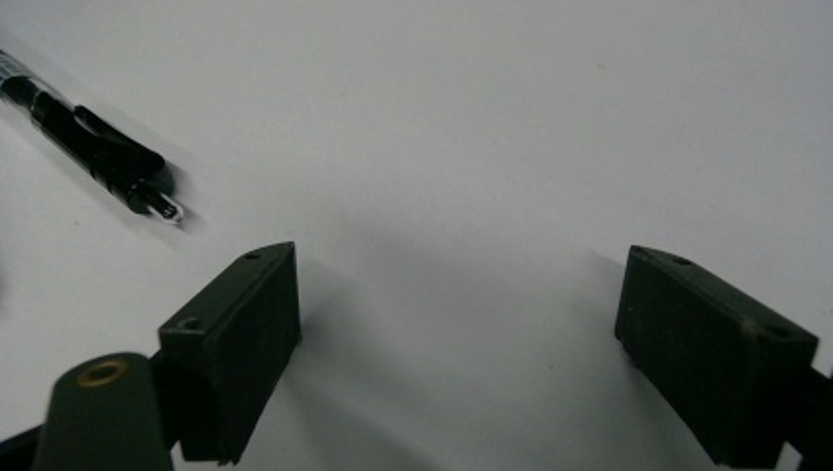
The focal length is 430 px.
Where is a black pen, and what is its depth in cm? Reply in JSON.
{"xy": [97, 148], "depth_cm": 11.7}
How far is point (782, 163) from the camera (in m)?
0.127
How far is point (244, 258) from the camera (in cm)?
7.8
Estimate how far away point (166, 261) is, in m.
0.111
